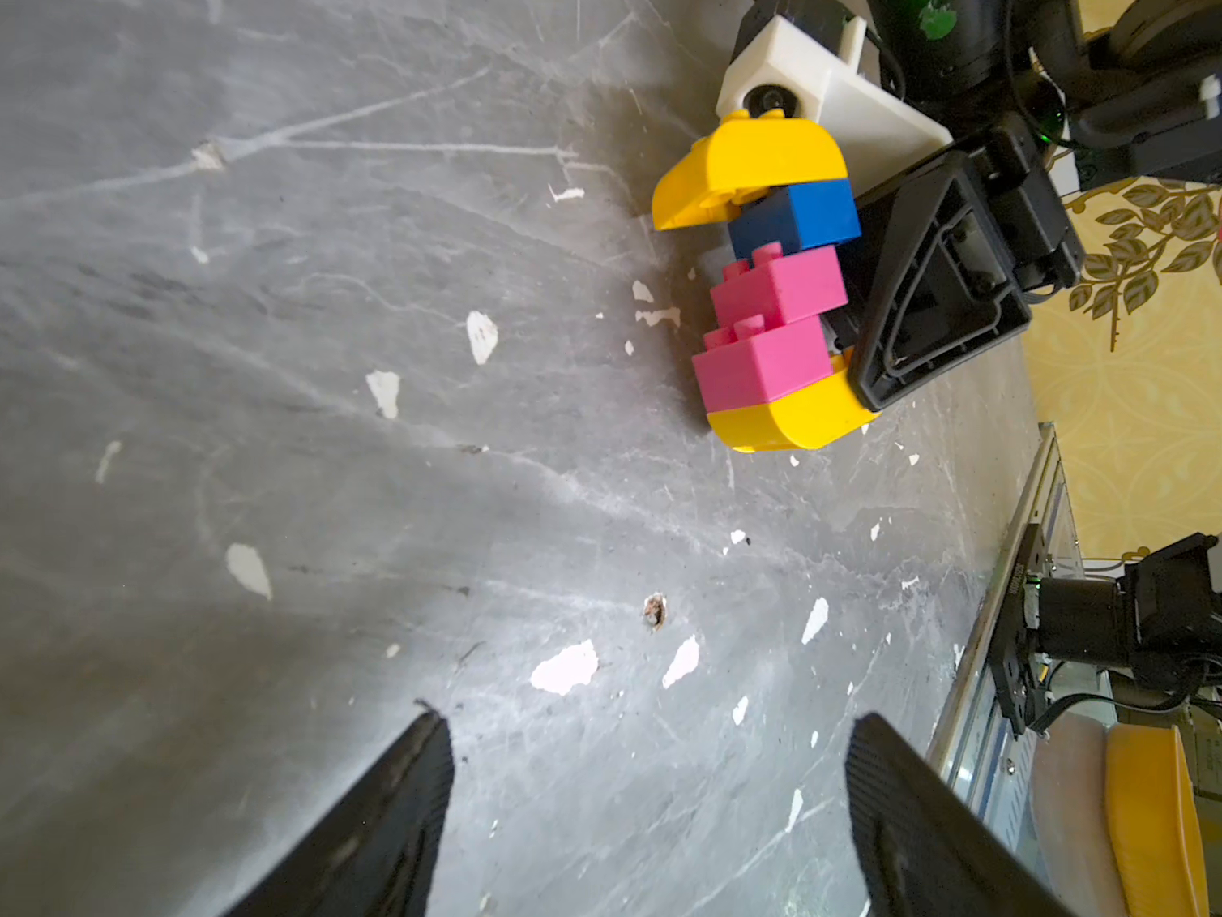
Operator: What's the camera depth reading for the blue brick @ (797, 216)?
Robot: ~6.7 inches
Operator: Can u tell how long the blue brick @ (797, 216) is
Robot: ~1.7 inches
